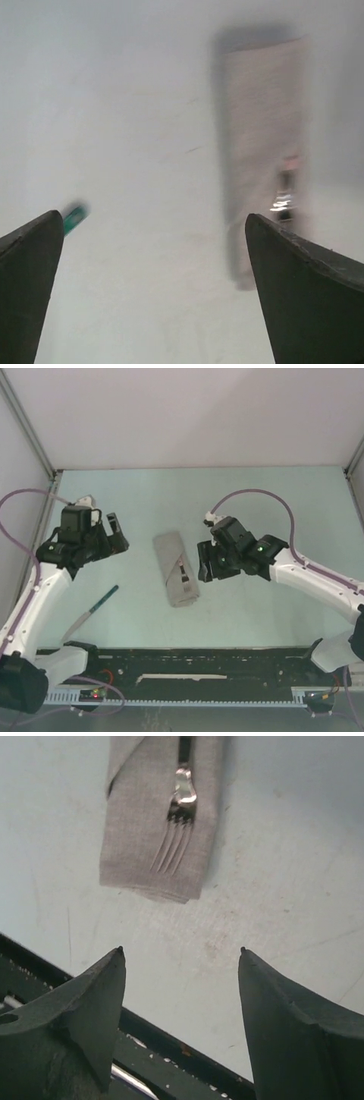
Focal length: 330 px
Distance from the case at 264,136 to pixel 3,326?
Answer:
Roughly 31 cm.
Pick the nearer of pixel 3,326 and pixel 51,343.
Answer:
It's pixel 3,326.
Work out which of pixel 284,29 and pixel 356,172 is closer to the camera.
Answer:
Pixel 284,29 is closer to the camera.
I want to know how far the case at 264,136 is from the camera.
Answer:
Roughly 35 cm.
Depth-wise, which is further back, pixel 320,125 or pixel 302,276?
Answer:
I'd go with pixel 320,125.
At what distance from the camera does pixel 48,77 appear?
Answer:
Around 27 cm.
